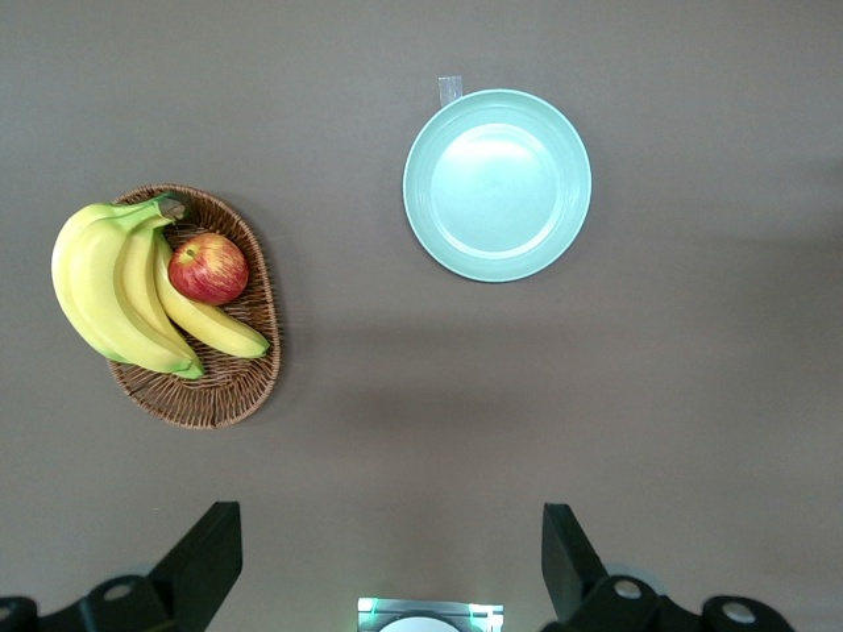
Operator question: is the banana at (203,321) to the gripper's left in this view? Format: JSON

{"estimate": true}

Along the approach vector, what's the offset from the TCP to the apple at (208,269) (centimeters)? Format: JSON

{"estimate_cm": 35.4}

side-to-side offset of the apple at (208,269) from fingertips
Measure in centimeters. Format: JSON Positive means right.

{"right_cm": -20.8}

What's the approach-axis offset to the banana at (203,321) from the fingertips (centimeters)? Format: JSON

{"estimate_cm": 38.3}

